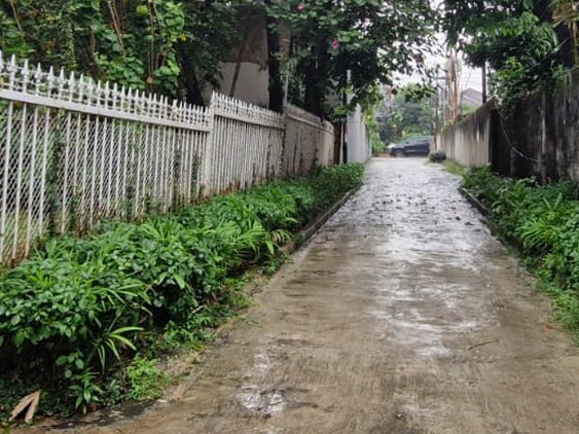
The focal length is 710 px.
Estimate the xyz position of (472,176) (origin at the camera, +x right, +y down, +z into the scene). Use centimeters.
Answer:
(421, -97, 1573)

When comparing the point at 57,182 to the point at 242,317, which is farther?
the point at 242,317

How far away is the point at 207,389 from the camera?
3793 mm

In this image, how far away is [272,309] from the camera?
17.7ft

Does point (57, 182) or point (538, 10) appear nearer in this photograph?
point (57, 182)

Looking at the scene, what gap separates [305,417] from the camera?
3.42m

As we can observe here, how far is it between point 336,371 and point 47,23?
3437 millimetres

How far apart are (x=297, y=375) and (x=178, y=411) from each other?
721mm

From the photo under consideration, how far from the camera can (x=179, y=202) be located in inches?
256

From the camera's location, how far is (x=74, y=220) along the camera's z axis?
4598mm

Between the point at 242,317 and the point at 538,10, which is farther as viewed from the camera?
the point at 538,10

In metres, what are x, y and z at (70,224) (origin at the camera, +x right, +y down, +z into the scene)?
(-1.30, 0.01, 4.53)

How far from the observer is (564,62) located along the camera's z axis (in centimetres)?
925

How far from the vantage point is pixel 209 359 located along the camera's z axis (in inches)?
167

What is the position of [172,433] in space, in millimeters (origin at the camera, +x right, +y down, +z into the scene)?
(-474, 896, 3270)

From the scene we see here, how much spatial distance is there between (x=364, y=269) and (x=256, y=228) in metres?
1.23

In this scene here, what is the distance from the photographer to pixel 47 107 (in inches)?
163

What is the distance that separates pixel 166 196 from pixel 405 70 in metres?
4.80

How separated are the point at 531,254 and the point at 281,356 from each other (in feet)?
12.0

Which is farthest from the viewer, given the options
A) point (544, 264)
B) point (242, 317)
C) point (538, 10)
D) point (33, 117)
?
point (538, 10)

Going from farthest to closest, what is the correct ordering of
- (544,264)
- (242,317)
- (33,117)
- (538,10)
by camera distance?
(538,10) → (544,264) → (242,317) → (33,117)

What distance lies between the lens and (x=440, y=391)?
12.2 feet

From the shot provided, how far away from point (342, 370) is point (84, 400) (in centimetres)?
134
